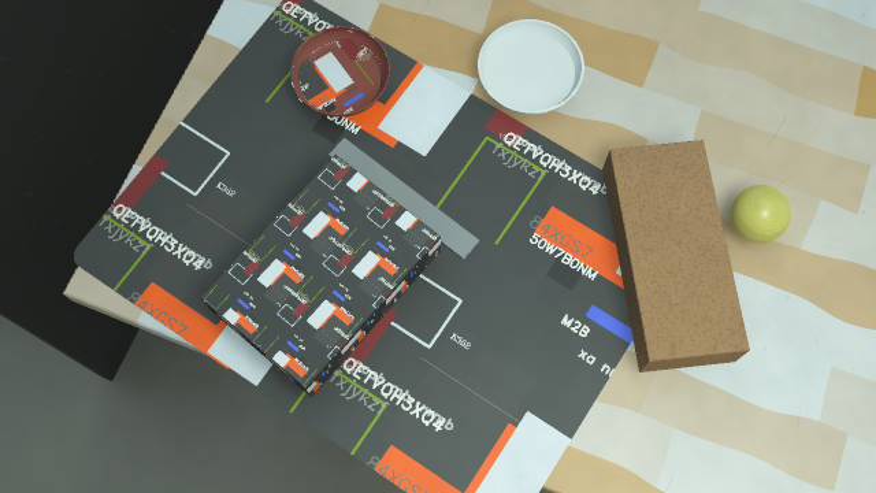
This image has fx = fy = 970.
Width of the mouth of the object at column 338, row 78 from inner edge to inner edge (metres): 0.10
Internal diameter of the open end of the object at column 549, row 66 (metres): 0.10
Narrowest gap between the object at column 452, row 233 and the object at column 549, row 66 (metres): 0.13
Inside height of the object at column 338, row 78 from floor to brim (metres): 0.02
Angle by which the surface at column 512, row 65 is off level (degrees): 0
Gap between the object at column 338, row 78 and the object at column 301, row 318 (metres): 0.05
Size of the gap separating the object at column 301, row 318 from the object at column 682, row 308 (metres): 0.17
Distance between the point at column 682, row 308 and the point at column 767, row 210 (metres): 0.13
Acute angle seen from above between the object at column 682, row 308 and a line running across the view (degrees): 84
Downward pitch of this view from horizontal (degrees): 71
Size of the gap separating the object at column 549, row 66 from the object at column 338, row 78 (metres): 0.09
